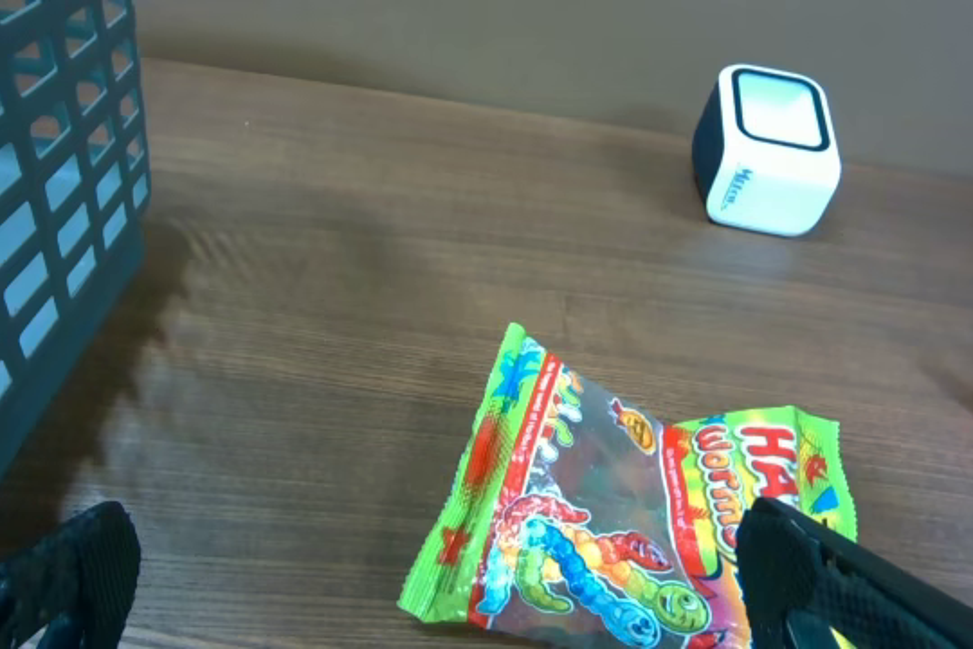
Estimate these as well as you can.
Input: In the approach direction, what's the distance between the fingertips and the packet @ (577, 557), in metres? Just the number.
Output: 0.080
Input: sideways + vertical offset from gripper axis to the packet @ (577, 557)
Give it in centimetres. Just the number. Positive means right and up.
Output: [4.9, -9.4]
